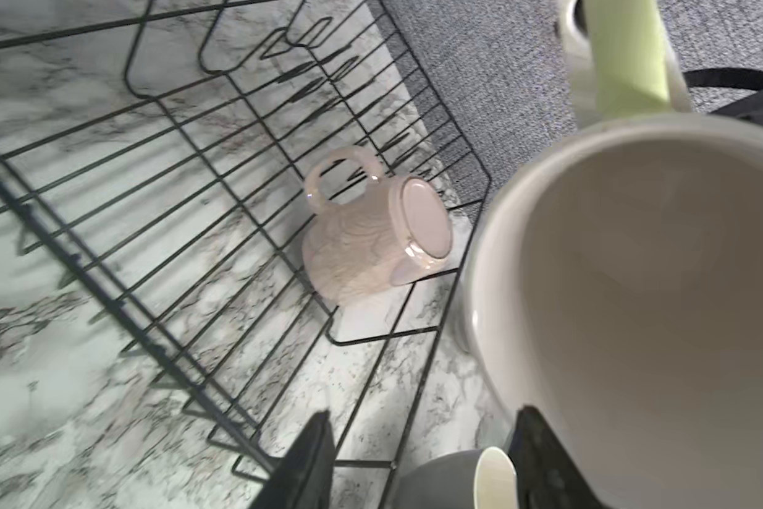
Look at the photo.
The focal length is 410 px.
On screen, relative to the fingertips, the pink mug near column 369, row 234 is higher.
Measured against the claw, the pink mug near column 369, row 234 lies left.
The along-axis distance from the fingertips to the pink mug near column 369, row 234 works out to 9.2 inches.
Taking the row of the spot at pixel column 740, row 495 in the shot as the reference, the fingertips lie above it.
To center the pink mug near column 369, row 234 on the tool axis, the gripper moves 1.6 inches to the left and 3.6 inches down.
